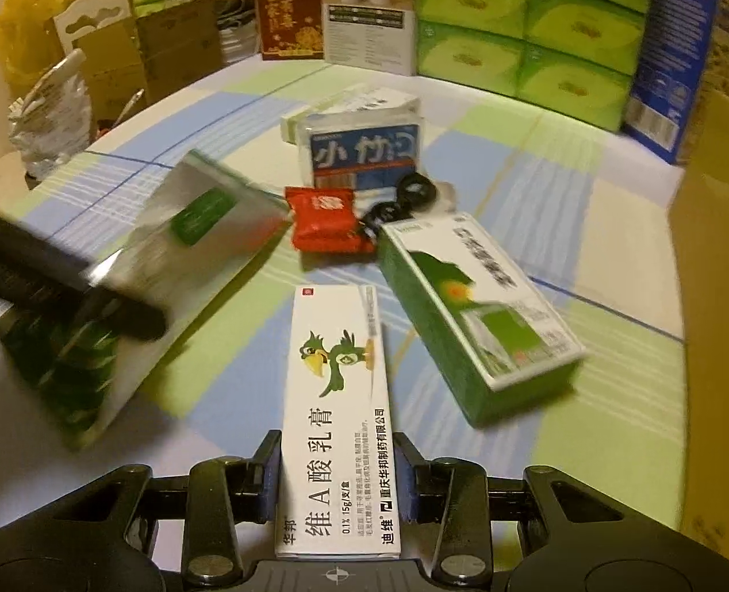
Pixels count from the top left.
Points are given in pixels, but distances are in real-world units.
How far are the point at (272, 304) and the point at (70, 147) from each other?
about 1012mm
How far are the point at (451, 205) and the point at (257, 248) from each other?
about 124mm
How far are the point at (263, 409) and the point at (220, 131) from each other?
about 307mm
